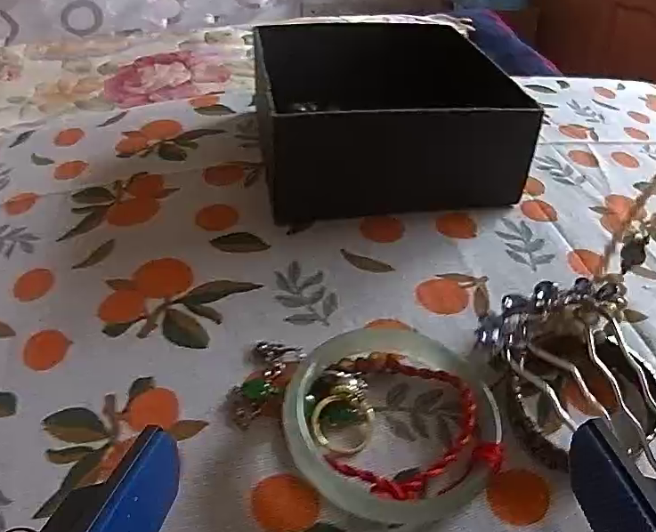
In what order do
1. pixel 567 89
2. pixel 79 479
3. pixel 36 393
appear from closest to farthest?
1. pixel 79 479
2. pixel 36 393
3. pixel 567 89

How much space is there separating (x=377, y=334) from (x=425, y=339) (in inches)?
0.68

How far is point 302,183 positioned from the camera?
0.785 ft

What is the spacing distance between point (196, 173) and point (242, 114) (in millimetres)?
71

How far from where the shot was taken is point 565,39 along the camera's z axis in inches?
65.01

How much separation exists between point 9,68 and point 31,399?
1183 mm

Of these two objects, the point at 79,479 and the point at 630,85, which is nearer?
the point at 79,479

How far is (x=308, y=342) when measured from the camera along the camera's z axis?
0.666ft

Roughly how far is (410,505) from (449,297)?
9.9 cm

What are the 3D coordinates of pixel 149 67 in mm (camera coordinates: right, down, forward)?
(-388, -426, 1081)

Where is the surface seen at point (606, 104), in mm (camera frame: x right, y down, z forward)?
(222, -133, 388)

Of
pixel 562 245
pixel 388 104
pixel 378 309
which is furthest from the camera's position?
pixel 388 104

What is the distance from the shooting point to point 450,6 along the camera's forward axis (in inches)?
73.75

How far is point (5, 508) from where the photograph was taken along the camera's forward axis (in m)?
0.14

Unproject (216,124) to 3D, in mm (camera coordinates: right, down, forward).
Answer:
(-70, -88, 329)

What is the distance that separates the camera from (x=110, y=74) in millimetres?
1063

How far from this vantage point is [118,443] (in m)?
0.17

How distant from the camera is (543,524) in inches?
5.81

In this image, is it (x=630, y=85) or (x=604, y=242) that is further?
(x=630, y=85)

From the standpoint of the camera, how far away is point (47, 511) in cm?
14.6

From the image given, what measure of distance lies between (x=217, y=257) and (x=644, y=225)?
216mm

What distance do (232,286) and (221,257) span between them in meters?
0.02

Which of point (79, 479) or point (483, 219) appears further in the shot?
point (483, 219)
